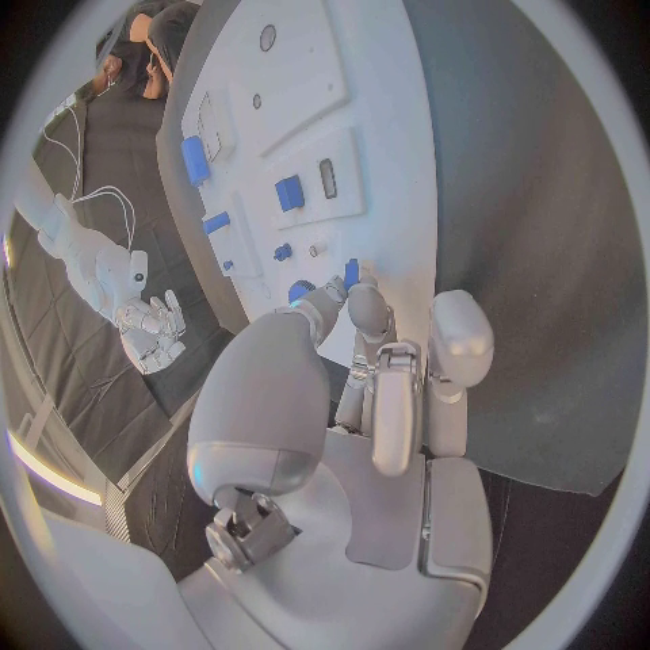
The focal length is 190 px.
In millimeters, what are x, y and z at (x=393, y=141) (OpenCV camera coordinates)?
(41, -94, 89)

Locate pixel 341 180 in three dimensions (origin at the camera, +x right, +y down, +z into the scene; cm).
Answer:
(1.0, -8.6, 11.9)

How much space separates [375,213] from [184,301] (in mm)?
1353

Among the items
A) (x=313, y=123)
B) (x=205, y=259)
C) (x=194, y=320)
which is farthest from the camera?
(x=194, y=320)

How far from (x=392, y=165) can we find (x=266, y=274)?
20.8 cm

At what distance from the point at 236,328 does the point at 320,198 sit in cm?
49.9

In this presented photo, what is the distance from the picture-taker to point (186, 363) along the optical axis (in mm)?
1057

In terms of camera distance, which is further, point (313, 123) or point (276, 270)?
point (276, 270)

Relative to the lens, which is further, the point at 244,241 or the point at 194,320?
the point at 194,320

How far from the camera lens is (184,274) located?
39.19 inches

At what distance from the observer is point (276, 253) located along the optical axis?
0.628ft

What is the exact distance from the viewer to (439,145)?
7.7 cm

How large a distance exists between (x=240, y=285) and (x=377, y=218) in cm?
30.5

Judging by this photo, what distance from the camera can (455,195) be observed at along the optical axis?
0.09 m

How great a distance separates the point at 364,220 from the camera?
0.13 m

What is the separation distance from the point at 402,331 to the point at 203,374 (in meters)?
1.45

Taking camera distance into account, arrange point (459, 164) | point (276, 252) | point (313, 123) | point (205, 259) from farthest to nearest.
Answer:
point (205, 259) > point (276, 252) > point (313, 123) > point (459, 164)

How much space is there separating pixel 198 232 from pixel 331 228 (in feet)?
1.42

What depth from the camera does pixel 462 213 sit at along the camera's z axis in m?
0.09

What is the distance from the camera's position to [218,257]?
1.023 ft

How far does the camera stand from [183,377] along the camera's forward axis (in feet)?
3.40

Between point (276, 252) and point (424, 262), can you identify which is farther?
point (276, 252)

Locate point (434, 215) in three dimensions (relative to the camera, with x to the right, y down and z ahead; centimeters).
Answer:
(6.9, -5.7, 9.9)
